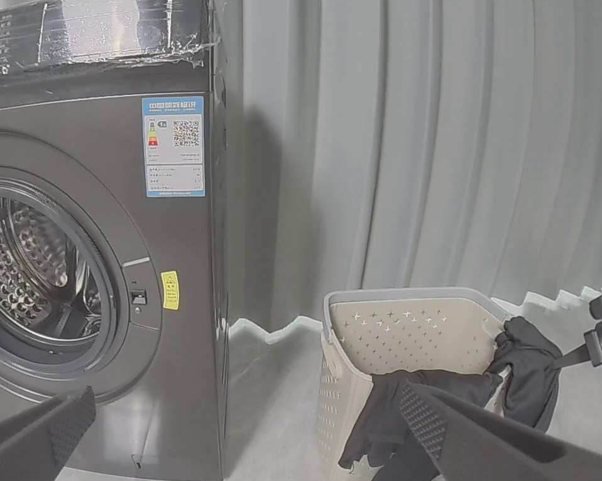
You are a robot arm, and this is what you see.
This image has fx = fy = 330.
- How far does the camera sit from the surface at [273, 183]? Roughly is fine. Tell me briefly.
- 0.92 m.
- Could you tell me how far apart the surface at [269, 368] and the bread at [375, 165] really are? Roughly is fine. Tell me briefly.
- I don't see the bread anywhere in the frame.
